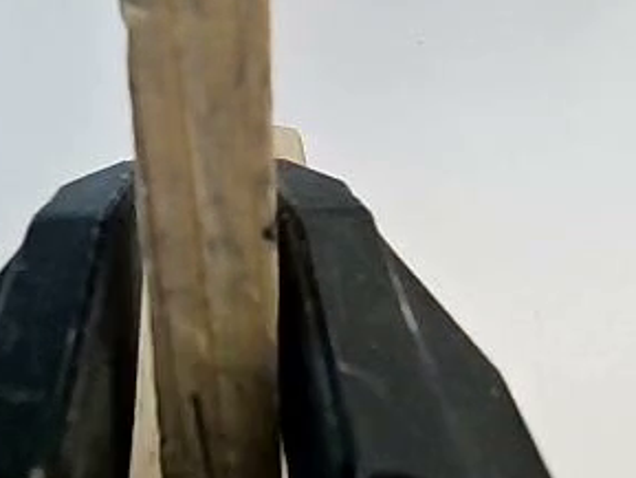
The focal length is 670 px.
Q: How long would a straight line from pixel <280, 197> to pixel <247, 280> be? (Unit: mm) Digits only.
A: 17
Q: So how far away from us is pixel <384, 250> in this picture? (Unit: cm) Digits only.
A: 7.6
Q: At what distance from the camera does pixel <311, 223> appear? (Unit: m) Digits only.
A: 0.076
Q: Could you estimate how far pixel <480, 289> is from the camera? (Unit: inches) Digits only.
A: 6.5
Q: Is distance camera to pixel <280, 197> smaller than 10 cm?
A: yep
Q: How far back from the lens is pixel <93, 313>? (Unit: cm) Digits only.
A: 6.4
